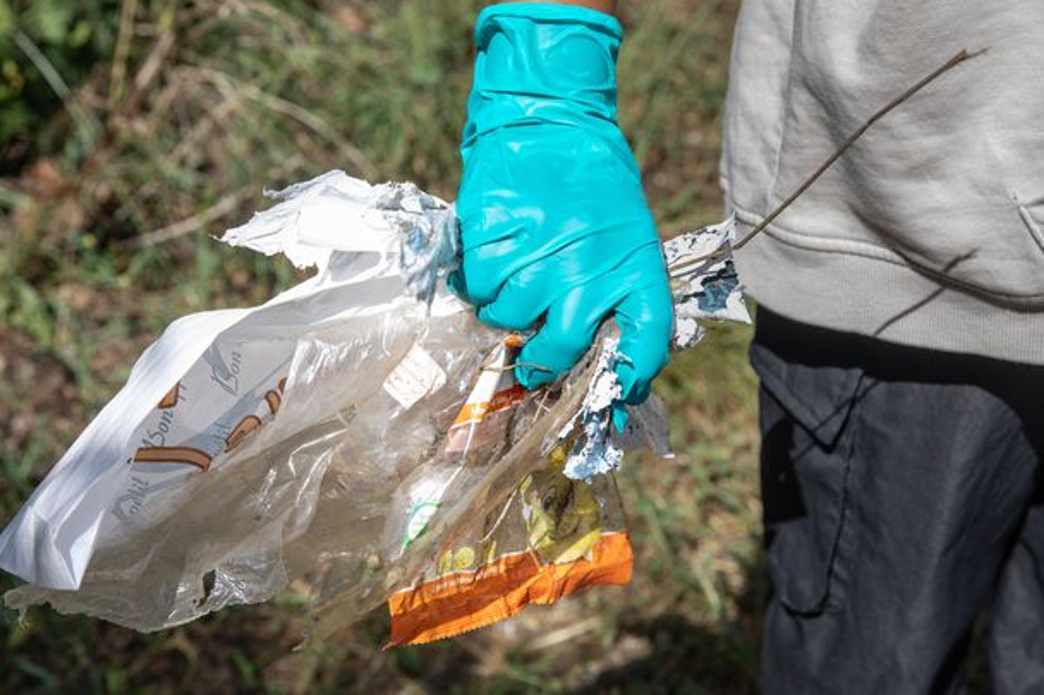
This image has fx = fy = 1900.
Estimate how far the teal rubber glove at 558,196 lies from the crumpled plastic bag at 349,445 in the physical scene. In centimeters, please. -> 15.5 cm or so.
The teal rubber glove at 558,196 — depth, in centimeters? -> 81.3 cm, roughly.
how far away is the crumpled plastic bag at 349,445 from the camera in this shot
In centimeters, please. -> I'd say 86.8 cm.
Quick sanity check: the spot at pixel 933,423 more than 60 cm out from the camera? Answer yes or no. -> Yes.
